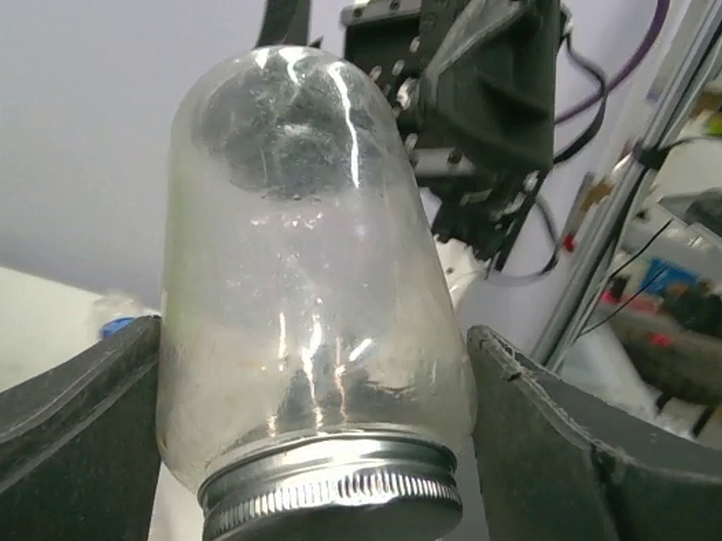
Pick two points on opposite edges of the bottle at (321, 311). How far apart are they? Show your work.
Physical size ≈ 6.4 cm
Endpoints: (164, 311), (452, 311)
Apparent size = 452 − 164 = 288 px
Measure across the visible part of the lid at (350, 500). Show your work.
Physical size ≈ 4.8 cm
Endpoints: (205, 516), (457, 489)
Apparent size = √((457 − 205)² + (516 − 489)²) = 253 px
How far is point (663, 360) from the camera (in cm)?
137.2
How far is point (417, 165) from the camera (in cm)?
26.9
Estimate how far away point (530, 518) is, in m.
0.095
